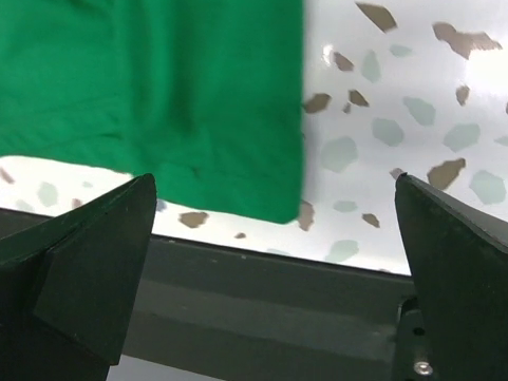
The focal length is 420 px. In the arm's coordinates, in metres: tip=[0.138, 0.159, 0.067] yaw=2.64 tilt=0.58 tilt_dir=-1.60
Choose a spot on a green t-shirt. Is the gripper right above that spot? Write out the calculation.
Green t-shirt: pixel (118, 16)
Spot straight below the gripper: (309, 131)
Gap right in the image ≈ -0.085 m
Gap up in the image ≈ 0.054 m
Image right, in the arm's axes = (cos(yaw), sin(yaw)) = (cos(2.64), sin(2.64)) = (-0.877, 0.481)
Image up, in the arm's axes = (-sin(yaw), cos(yaw)) = (-0.481, -0.877)
Move = gap right × image right + gap up × image up = -0.085 × (-0.877, 0.481) + 0.054 × (-0.481, -0.877) = (0.049, -0.088) m
New position = tip + move = (0.138, 0.159) + (0.049, -0.088) = (0.187, 0.071) m
Length of the move = √(0.049² + (-0.088)²) = 0.101 m
Lined up (within 0.02 m)? 0.101 ≥ 0.02, so no
